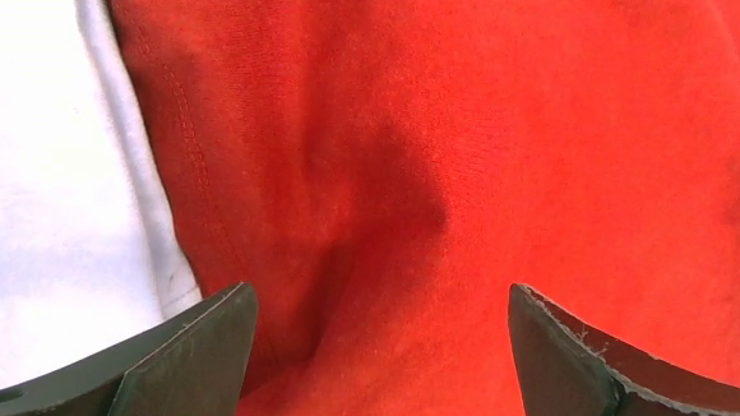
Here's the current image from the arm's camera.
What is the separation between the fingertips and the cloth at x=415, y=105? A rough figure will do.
I'd put it at 11 centimetres.
